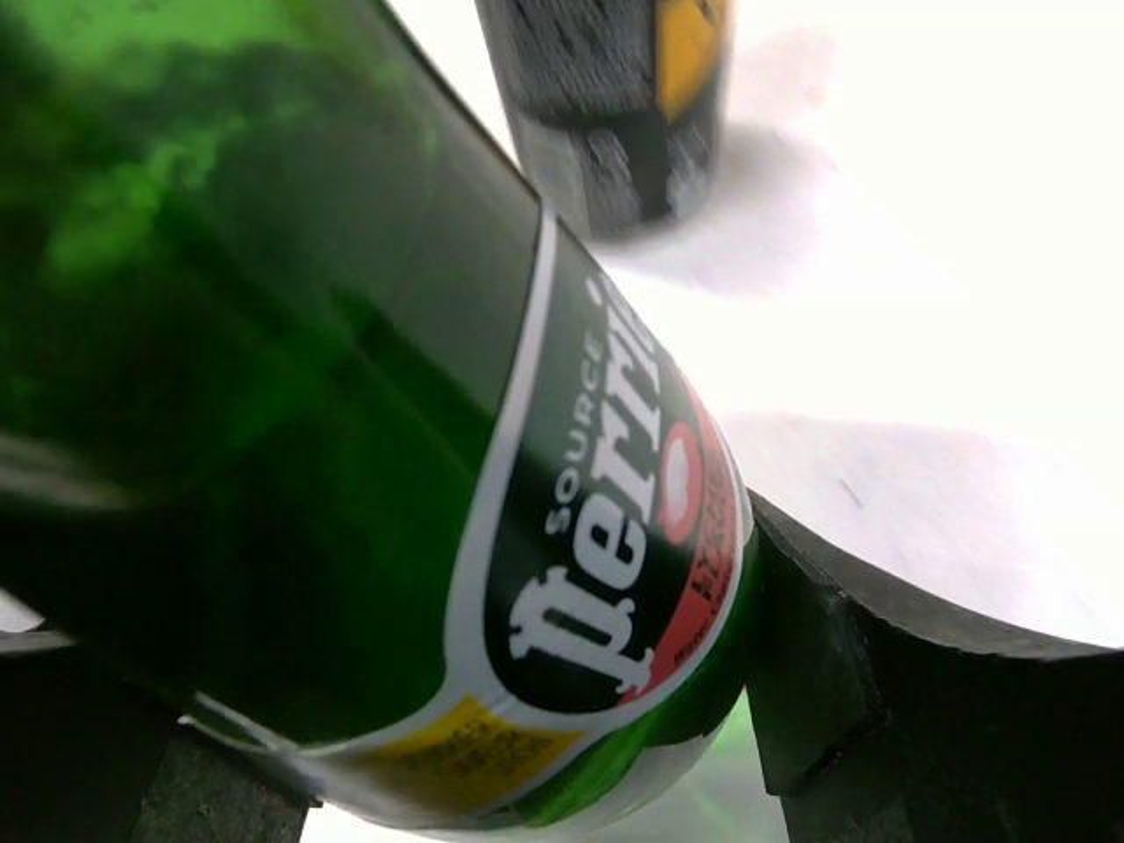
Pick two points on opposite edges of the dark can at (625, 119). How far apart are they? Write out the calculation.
Actual size ≈ 5.0 cm
Opposite edges: (508, 119), (719, 119)
Apparent size = 719 - 508 = 211 px
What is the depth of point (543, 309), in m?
0.065
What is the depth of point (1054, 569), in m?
0.156
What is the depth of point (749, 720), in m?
0.153
